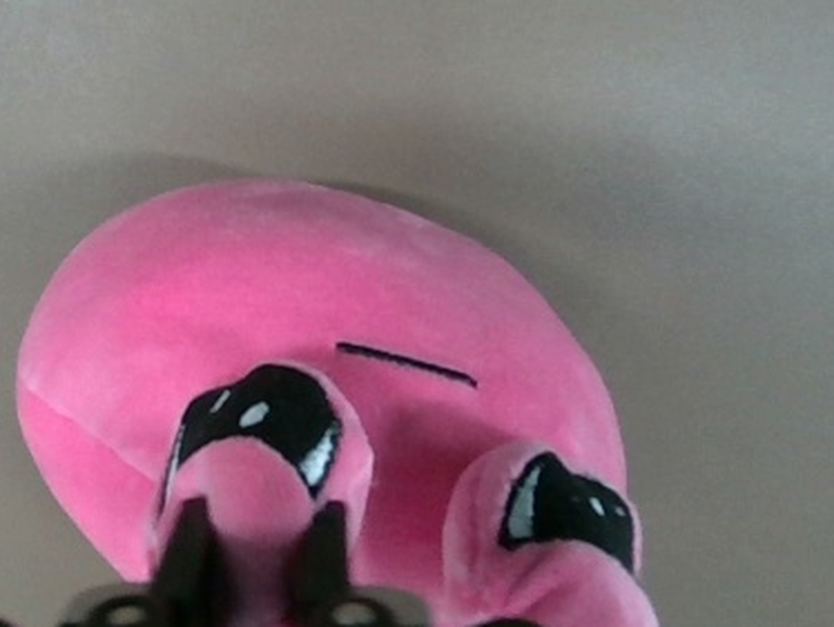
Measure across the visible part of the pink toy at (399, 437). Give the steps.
True size ≈ 17.1 cm
Endpoints: (25, 435), (618, 439)
Size in the image = √((618 - 25)² + (439 - 435)²) = 593 px
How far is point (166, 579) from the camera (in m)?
0.131
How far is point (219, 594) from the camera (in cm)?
14.9
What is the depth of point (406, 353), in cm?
21.4
